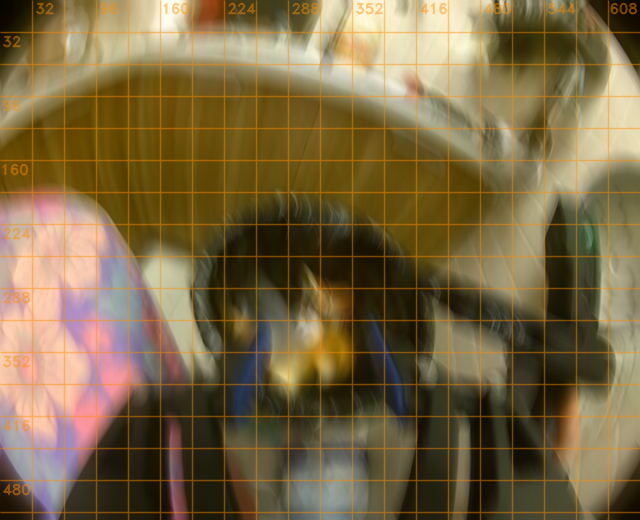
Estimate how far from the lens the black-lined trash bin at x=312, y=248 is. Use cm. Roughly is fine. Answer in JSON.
{"answer_cm": 35}
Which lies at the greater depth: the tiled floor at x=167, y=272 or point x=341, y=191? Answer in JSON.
{"answer": "tiled floor at x=167, y=272"}
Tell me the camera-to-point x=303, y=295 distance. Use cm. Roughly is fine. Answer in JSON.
{"answer_cm": 41}
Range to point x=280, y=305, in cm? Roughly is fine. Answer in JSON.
{"answer_cm": 36}
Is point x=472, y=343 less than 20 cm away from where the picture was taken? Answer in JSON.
{"answer": false}
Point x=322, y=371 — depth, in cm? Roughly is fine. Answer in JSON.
{"answer_cm": 32}
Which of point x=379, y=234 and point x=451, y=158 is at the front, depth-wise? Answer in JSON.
{"answer": "point x=379, y=234"}
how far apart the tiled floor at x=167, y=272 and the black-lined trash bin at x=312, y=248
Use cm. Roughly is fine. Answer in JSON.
{"answer_cm": 82}
